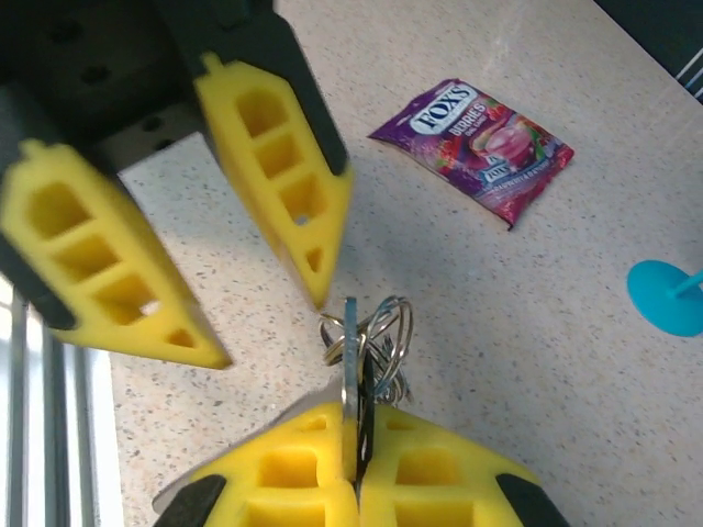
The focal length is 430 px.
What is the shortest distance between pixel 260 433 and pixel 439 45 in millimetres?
489

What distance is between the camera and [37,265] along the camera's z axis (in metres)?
0.09

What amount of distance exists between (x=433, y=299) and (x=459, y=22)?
422 millimetres

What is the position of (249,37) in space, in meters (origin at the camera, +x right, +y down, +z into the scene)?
(-0.024, -0.053, 0.098)

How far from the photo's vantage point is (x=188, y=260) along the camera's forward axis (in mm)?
332

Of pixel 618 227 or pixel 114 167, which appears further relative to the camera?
pixel 618 227

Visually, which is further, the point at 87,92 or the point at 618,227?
the point at 618,227

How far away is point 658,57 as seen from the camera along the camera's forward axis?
0.59 meters

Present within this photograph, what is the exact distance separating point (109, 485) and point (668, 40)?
30.82 inches

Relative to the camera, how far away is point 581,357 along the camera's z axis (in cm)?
33.6

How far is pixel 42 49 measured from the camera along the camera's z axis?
0.09 metres

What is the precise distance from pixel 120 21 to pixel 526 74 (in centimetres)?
53.7

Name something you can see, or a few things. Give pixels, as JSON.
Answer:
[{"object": "keyring", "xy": [363, 339]}]

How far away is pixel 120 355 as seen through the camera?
11.37 inches

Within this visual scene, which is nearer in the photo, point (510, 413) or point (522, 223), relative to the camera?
point (510, 413)

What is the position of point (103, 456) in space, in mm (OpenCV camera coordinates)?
(-151, 114, 258)

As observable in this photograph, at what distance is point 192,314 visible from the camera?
103mm

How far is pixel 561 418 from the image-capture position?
1.011ft
